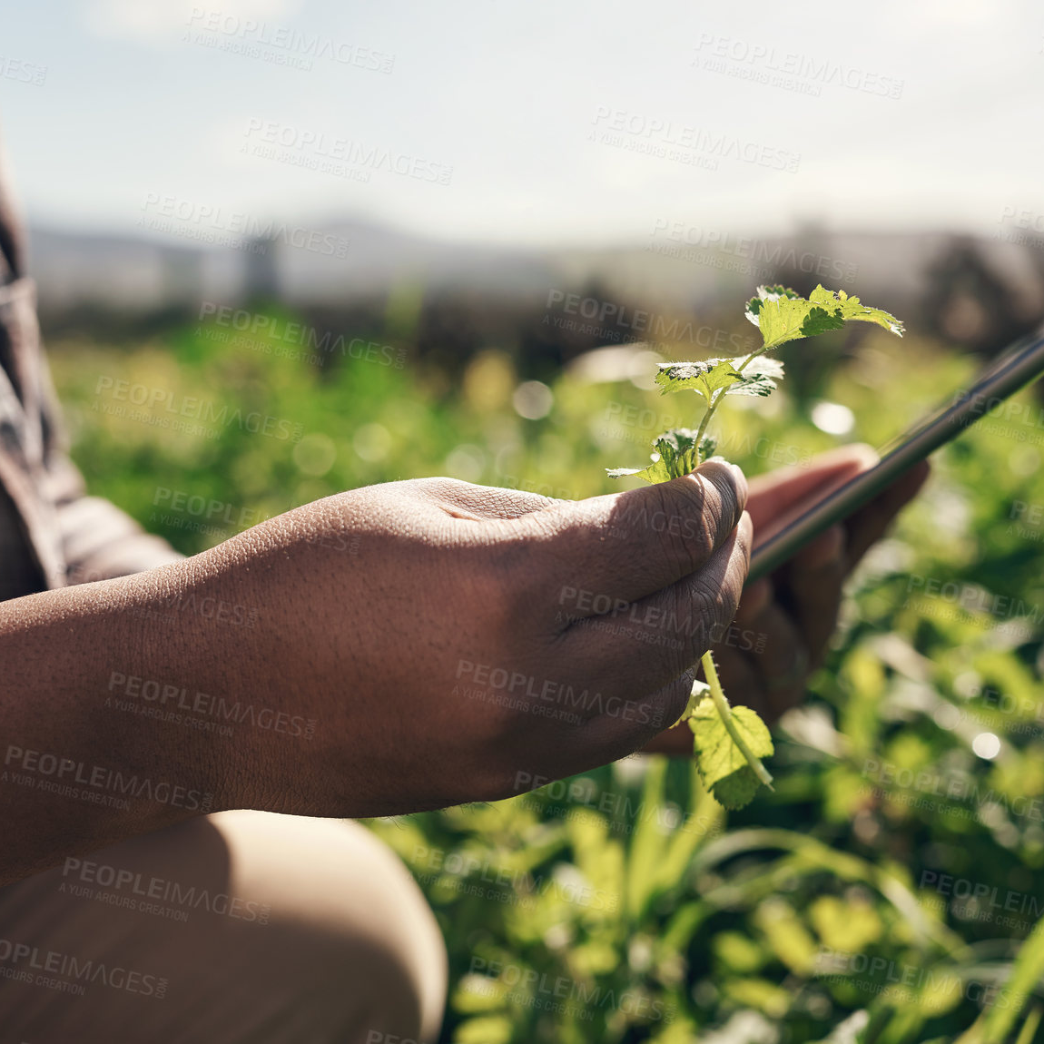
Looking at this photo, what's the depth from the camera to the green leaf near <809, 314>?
It's 30.5cm away.
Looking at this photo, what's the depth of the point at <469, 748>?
It's 27.3cm away.
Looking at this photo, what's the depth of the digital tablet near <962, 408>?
It's 33.0cm away.
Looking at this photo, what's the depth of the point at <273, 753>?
It's 28.1cm away.
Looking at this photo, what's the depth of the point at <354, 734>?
It's 27.6cm away.
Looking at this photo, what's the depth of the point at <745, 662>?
It's 47.1cm away.
